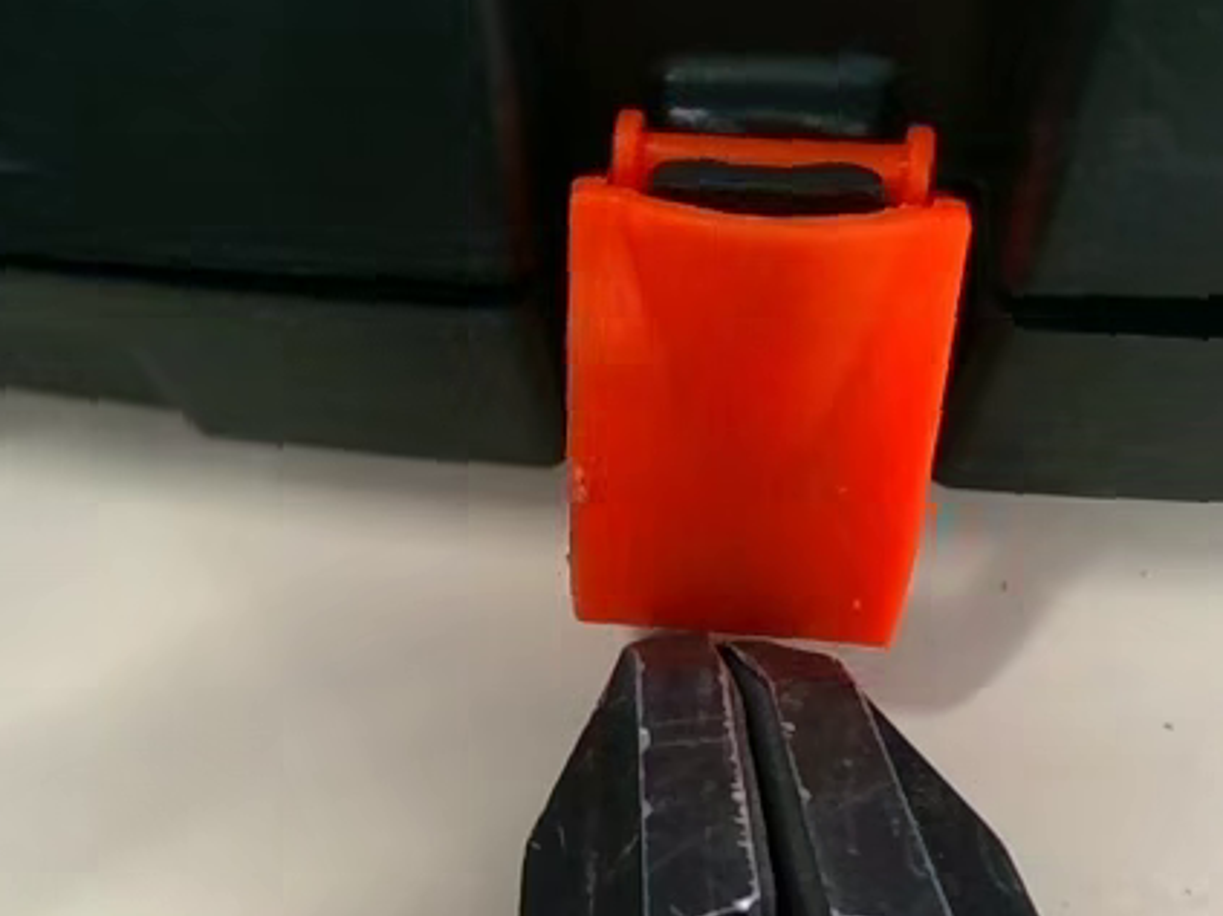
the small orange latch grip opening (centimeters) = 2.6
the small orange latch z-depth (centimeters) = 7.9
